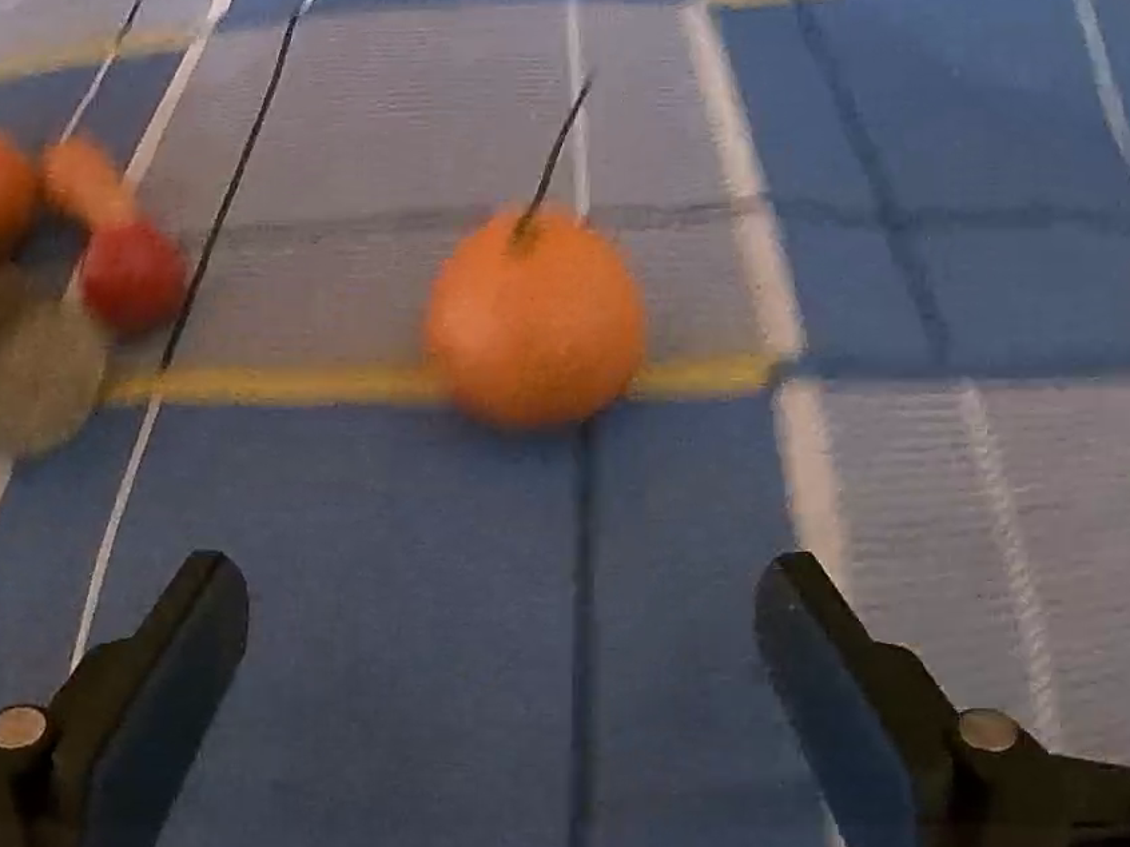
Which direction, left or right, would the small red fruit located at (134, 279) need to go to end up on the other side of the orange located at (534, 315) as seen by the camera? right
After mirroring the image left-to-right, would the orange located at (534, 315) sit to the right or left of the small red fruit located at (134, 279)? left
